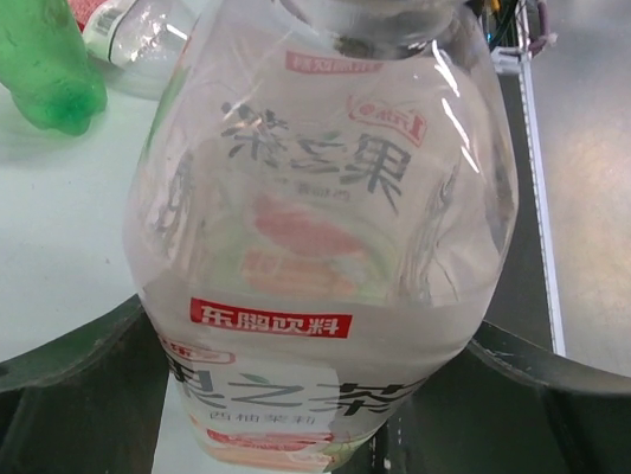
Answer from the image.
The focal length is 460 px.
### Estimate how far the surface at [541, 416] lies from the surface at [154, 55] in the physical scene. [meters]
Around 0.360 m.

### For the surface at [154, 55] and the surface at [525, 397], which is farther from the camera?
The surface at [154, 55].

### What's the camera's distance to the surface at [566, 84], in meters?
Around 0.418 m.

